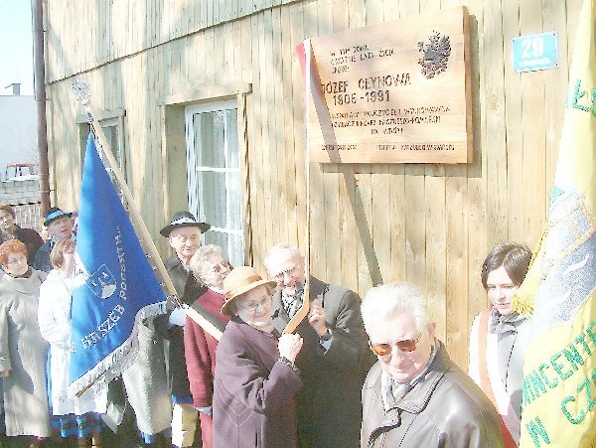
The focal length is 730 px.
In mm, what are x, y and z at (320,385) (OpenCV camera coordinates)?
(111, 807, 3623)

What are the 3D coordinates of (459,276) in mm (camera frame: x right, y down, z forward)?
(819, 267, 3686)

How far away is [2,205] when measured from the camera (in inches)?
275

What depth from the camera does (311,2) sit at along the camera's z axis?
445cm

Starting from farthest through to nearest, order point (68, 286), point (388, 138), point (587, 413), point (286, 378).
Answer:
1. point (68, 286)
2. point (388, 138)
3. point (286, 378)
4. point (587, 413)

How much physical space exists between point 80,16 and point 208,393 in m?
5.30

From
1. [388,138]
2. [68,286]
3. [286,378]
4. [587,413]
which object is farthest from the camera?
[68,286]

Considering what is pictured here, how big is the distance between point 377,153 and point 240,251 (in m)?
2.09

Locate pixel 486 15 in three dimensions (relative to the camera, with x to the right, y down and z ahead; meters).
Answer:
(0.88, -0.98, 3.41)

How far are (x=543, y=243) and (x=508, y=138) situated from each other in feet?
3.25

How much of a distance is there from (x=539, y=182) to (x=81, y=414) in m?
3.54

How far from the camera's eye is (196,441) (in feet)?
15.2

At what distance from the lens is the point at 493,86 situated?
11.2 feet

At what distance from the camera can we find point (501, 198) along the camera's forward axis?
11.3 feet

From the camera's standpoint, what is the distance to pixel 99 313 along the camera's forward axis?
13.6ft

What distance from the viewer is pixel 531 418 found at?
2373mm

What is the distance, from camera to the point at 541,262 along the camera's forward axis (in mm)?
2482

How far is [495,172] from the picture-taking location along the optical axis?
3457 millimetres

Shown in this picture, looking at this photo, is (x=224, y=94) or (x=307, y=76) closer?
(x=307, y=76)

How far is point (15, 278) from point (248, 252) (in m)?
1.67

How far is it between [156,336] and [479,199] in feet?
7.53

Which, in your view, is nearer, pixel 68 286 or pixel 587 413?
pixel 587 413

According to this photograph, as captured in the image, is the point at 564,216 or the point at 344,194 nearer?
the point at 564,216
